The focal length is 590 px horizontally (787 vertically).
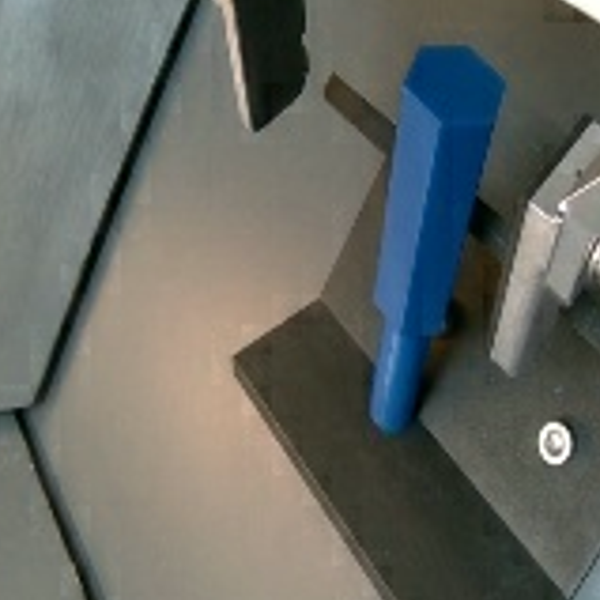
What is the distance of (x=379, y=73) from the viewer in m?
0.237

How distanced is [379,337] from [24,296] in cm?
22.9

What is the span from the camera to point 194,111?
12.12 inches

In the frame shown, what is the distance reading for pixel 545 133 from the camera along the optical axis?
19.0 cm

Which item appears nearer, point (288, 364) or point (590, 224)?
point (590, 224)

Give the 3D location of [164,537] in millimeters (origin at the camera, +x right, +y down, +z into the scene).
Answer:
(-65, 86, 287)

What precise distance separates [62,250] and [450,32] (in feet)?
0.761

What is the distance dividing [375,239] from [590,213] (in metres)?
0.130

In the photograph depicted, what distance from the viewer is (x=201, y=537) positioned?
0.886ft

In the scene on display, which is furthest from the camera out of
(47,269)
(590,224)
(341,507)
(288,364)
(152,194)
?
(47,269)

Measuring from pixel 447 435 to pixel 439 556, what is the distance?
0.033m

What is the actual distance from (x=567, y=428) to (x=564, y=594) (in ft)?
0.119

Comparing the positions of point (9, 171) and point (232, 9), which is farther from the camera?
point (9, 171)

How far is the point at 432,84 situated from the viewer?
0.123 m

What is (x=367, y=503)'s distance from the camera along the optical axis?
0.181 m

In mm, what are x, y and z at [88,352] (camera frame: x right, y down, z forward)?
(-119, 23, 343)

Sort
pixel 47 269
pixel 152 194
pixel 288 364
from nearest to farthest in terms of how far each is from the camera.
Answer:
pixel 288 364
pixel 152 194
pixel 47 269

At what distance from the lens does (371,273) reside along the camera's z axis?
21.9cm

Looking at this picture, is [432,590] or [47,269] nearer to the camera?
[432,590]

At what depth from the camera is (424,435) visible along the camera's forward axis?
0.196m

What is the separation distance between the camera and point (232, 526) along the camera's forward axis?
10.20 inches

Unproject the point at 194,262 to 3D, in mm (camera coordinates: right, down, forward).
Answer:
(-51, -14, 295)

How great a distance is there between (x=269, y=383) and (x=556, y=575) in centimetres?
10.4
